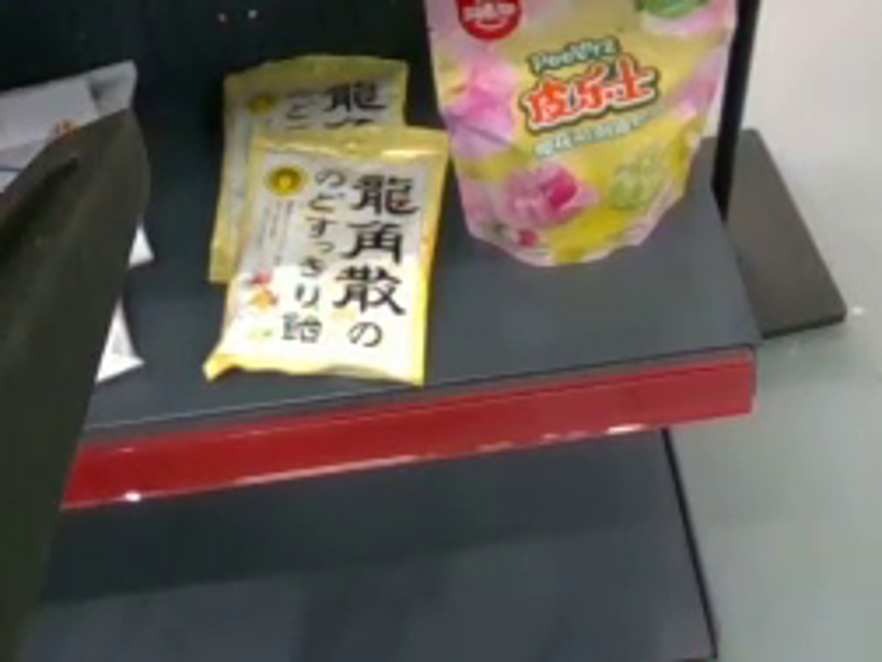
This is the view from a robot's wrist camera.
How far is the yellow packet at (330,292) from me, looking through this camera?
~71 centimetres
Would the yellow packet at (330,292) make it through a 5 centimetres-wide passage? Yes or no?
No
